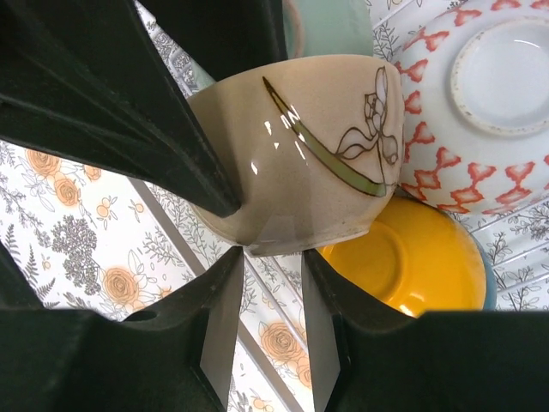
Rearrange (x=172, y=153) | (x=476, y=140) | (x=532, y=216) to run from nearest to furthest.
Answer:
1. (x=172, y=153)
2. (x=476, y=140)
3. (x=532, y=216)

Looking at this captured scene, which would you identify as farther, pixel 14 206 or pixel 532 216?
pixel 14 206

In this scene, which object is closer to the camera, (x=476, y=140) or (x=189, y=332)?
(x=189, y=332)

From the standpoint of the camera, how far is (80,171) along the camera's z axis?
0.316 metres

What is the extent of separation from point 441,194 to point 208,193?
0.408ft

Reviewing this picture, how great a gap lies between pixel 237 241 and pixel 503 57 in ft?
0.447

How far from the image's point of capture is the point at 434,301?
176 mm

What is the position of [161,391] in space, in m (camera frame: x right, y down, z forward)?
(-0.018, 0.029, 0.054)

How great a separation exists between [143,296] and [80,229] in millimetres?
92

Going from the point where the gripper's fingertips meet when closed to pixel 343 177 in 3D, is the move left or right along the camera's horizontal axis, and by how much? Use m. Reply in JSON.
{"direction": "right", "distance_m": 0.026}

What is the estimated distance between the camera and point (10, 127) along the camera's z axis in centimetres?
9.4

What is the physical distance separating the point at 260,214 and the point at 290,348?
219 millimetres

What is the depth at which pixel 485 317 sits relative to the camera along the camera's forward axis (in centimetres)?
3.4

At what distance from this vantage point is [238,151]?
118 mm

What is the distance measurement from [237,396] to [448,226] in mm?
262

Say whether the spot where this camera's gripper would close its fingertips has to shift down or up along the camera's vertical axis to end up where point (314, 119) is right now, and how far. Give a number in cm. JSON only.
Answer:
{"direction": "up", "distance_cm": 4.9}

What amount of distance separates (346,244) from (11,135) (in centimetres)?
16.2

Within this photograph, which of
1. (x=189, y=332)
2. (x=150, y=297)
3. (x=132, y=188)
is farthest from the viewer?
(x=150, y=297)

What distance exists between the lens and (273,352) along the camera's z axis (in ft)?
1.016

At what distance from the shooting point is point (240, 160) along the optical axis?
0.118 meters

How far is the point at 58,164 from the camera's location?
1.054 ft

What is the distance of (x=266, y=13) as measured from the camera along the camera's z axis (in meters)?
0.103

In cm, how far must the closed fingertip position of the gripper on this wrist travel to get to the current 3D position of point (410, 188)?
8.9

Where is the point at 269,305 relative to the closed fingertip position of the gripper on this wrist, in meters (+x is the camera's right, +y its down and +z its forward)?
(-0.003, 0.065, 0.150)

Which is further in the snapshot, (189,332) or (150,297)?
(150,297)

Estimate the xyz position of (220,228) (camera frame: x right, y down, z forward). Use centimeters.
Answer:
(-2.1, 0.7, 13.3)

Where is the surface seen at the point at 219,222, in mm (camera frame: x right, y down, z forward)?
(-21, 5, 130)
